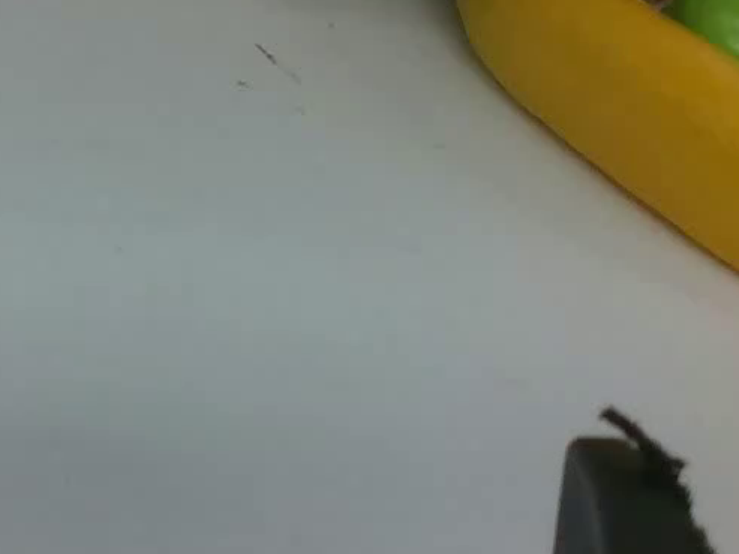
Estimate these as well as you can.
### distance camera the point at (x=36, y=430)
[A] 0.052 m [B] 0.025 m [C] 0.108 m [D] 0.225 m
D

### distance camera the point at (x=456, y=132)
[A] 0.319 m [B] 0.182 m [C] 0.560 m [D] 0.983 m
A

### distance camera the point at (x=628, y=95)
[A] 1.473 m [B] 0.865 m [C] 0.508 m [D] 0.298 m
D

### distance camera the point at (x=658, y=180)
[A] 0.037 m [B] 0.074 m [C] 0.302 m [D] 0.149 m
C

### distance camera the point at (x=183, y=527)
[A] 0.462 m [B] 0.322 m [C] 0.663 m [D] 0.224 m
D

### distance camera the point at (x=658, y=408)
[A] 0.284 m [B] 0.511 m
A

